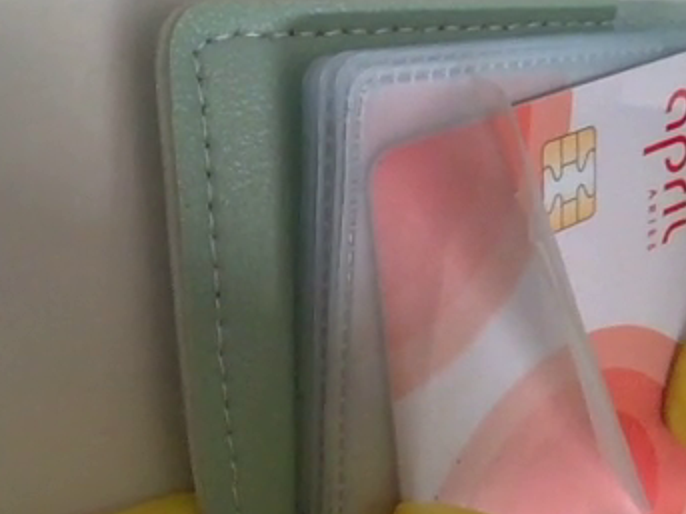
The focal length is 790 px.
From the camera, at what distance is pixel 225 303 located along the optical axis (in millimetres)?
81

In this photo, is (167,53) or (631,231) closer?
(167,53)

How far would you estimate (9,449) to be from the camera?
0.248 ft

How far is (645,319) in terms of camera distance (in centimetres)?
11.8

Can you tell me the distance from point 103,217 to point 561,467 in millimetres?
71

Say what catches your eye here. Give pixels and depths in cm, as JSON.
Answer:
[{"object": "red-and-white credit card", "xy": [535, 265], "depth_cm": 9.9}, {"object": "card holder", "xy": [245, 265], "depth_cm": 8.2}]

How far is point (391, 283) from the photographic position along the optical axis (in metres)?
0.09

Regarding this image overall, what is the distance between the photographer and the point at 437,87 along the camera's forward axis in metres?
0.09

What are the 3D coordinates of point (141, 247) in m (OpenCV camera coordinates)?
(-0.020, -0.001, 0.077)

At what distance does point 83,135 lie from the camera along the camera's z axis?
0.234ft

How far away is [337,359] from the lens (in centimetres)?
8.8

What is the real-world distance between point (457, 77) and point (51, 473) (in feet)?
0.20

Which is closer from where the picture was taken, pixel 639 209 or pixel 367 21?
pixel 367 21

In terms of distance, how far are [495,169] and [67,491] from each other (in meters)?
0.06

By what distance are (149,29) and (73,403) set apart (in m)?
0.04

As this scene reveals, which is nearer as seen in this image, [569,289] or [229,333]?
[229,333]

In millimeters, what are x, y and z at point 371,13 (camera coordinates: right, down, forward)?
(3, -25, 81)

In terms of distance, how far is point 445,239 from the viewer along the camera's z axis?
0.09m
